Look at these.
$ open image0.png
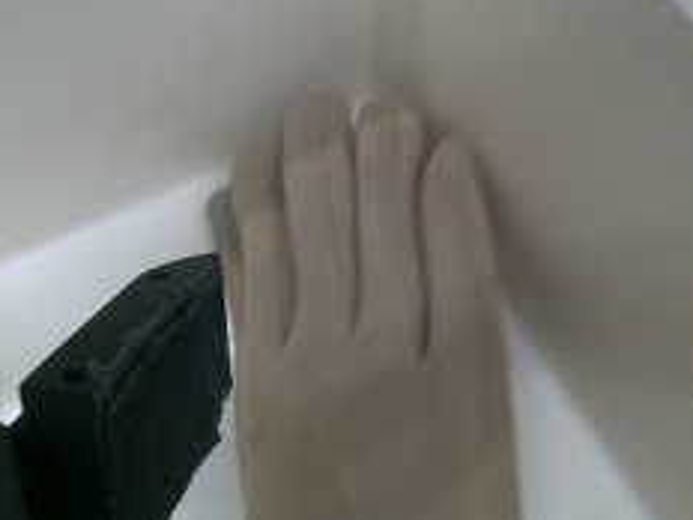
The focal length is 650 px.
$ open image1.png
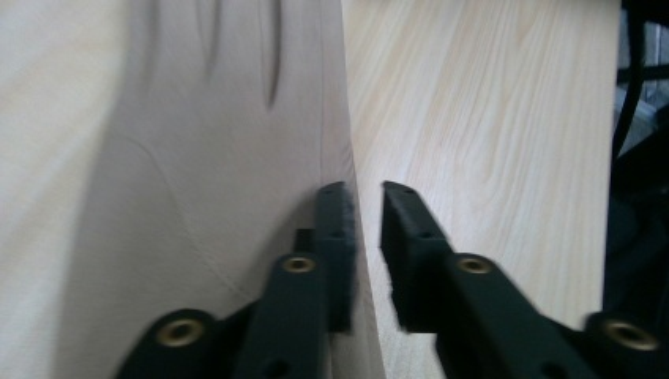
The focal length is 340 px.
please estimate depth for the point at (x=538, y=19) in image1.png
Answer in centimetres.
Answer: Looks like 21.8 centimetres.
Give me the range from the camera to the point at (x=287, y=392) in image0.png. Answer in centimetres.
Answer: Roughly 21.4 centimetres from the viewpoint.
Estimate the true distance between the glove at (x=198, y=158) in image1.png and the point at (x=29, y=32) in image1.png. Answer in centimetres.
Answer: Roughly 9.3 centimetres.
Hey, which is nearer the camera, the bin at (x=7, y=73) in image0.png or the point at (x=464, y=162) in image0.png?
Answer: The bin at (x=7, y=73) in image0.png, it seems.
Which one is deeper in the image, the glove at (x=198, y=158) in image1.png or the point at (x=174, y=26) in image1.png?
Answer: The point at (x=174, y=26) in image1.png is the more distant one.
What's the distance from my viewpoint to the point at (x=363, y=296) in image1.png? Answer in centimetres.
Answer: Roughly 12.3 centimetres from the viewpoint.
